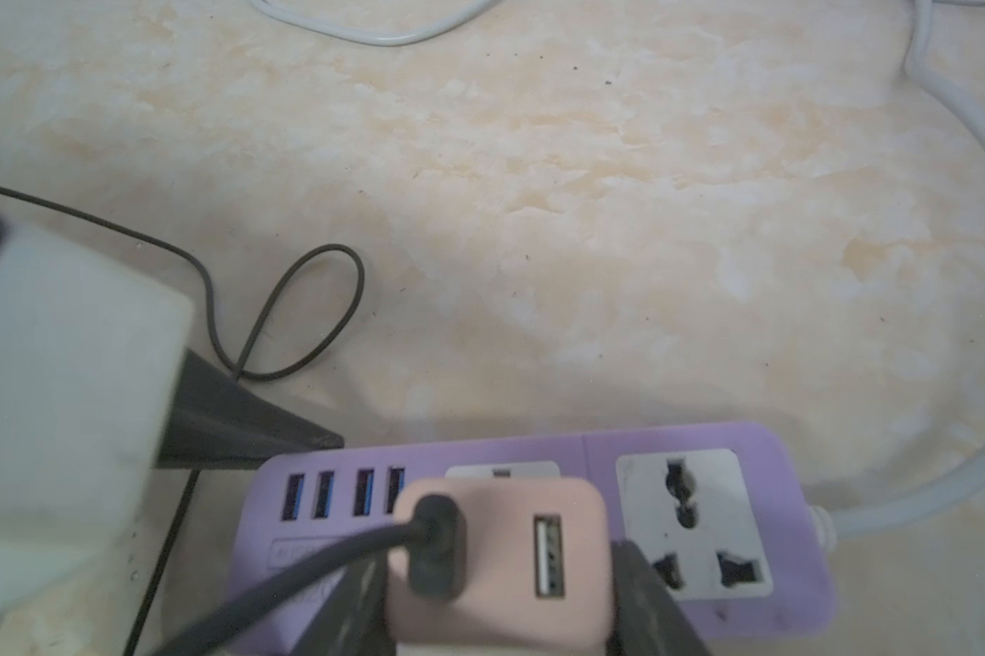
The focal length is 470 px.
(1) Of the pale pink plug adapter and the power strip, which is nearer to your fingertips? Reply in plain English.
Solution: Between the pale pink plug adapter and the power strip, the end effector is closest to the pale pink plug adapter.
